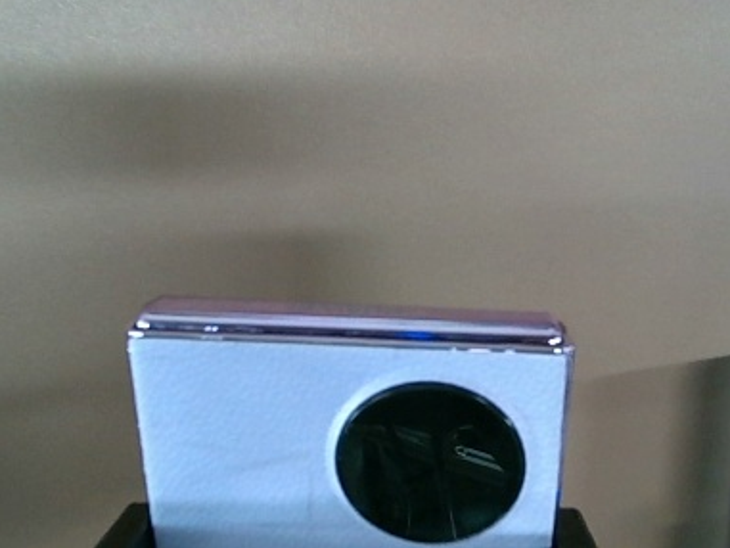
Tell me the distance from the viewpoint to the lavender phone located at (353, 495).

roughly 126mm

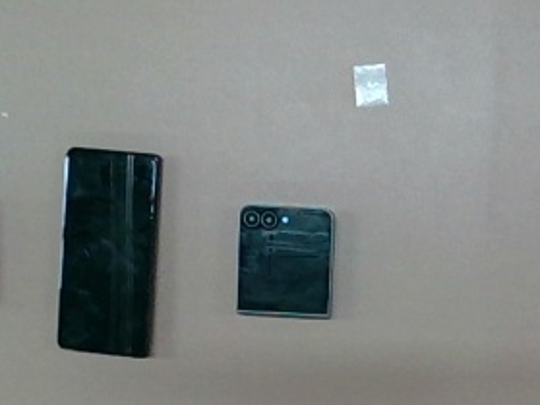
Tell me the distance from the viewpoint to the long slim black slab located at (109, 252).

roughly 597mm

